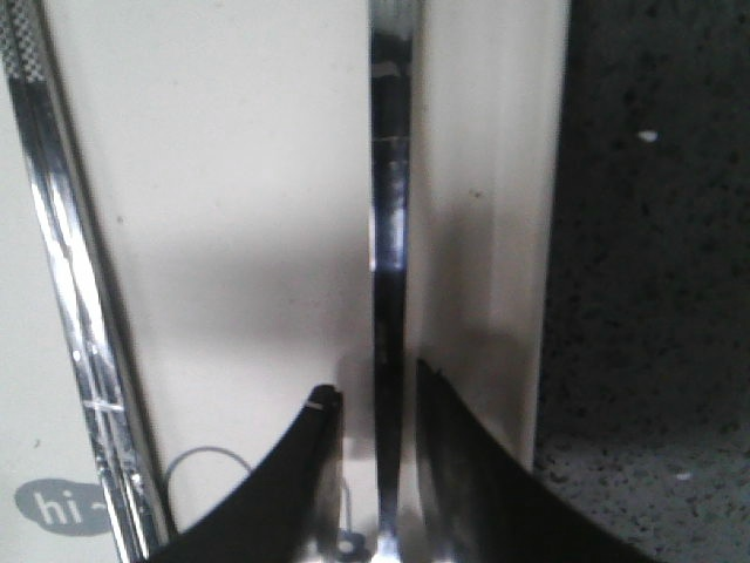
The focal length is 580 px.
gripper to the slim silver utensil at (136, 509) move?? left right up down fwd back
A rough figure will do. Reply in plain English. It needs 62 mm left, 37 mm down and 17 mm forward.
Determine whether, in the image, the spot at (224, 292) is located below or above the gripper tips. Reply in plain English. The spot at (224, 292) appears above the gripper tips in the image.
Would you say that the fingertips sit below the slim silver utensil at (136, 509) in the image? No.
